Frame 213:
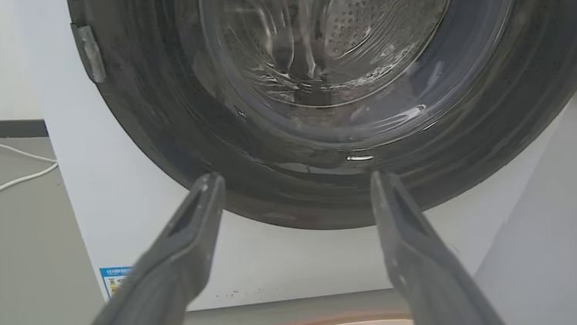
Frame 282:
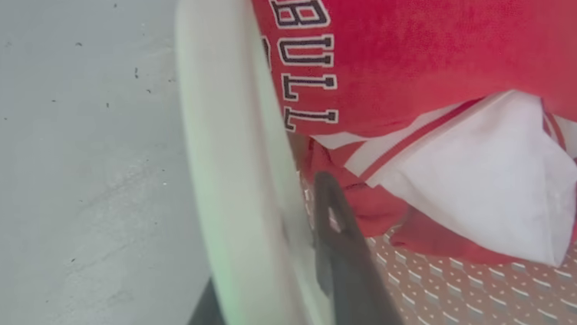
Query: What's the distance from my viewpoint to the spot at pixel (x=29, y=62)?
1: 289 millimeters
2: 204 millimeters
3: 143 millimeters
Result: 2
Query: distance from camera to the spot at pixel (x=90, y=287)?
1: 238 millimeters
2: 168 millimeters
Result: 1
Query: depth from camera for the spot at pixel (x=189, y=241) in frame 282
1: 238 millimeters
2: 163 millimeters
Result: 1
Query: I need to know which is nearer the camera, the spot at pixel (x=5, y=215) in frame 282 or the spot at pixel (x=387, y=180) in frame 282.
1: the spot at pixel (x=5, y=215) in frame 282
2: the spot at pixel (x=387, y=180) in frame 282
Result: 2
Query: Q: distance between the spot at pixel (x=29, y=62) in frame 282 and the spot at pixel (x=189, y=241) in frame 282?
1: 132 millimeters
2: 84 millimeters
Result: 1
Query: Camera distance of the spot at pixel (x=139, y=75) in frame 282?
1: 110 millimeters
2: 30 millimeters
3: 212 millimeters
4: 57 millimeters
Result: 3
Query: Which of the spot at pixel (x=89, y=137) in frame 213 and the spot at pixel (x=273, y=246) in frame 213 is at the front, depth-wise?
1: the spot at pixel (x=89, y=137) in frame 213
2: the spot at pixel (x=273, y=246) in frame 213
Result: 1
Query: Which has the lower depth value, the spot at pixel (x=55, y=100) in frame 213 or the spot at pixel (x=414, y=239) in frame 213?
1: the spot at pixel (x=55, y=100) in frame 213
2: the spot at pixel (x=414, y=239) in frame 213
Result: 2
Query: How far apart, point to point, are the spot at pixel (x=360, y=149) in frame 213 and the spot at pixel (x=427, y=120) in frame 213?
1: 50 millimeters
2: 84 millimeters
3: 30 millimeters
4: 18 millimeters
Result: 2
